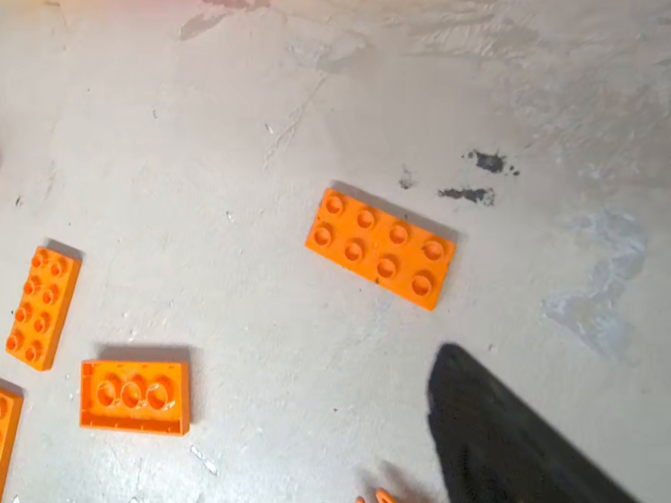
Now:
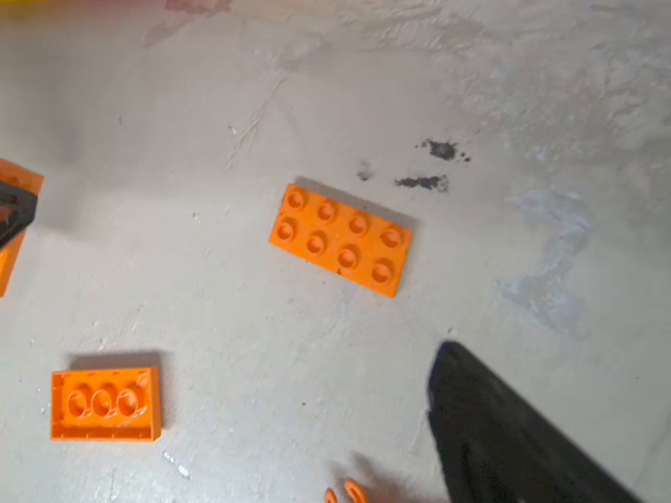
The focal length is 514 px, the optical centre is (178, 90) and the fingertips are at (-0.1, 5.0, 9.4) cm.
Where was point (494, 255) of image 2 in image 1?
[541, 274]
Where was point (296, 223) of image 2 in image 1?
[333, 229]
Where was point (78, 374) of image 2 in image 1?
[108, 364]
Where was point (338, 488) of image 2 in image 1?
[369, 497]
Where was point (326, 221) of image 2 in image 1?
[364, 228]
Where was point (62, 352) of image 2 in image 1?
[91, 341]
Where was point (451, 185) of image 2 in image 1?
[498, 199]
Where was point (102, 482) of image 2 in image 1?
[129, 471]
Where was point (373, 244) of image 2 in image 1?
[413, 255]
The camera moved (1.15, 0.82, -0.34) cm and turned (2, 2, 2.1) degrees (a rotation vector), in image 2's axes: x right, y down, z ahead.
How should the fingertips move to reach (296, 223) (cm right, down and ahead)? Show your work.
Same point in image 1: (333, 229)
Lens distortion: small
Without the rotation = (333, 229) rotated by (-2, -2, -2.1) degrees = (320, 241)
Parallax in x = 320 - 296 = 24 px
Pixels from centre = 320 - 178 = 142 px
Depth = (focal length * move right - pixels from centre * move ahead) / parallax = (514 * 1.15 - 142 * (-0.34)) / 24 = (591.1 - (-48.28)) / 24 = 639.38 / 24 = 26.6 cm
Right of the camera ~ 6.1 cm
Down from the camera ~ 6.5 cm
Offset = (right, down, depth) - fingertips = (6.1, 6.5, 26.6) - (-0.1, 5.0, 9.4) = (6.2, 1.5, 17.2) cm
Between the fingers? no
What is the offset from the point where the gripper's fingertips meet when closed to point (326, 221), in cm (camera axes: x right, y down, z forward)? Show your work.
Same point in image 1: (364, 228)
Lens distortion: small
Without the rotation = (364, 228) rotated by (-2, -2, -2.1) degrees = (351, 239)
Parallax in x = 351 - 326 = 25 px
Pixels from centre = 351 - 178 = 173 px
Depth = (focal length * move right - pixels from centre * move ahead) / parallax = (514 * 1.15 - 173 * (-0.34)) / 25 = (591.1 - (-58.82)) / 25 = 649.92 / 25 = 26.0 cm
Right of the camera ~ 7.5 cm
Down from the camera ~ 6.2 cm
Offset = (right, down, depth) - fingertips = (7.5, 6.2, 26.0) - (-0.1, 5.0, 9.4) = (7.6, 1.2, 16.6) cm
Between the fingers? no
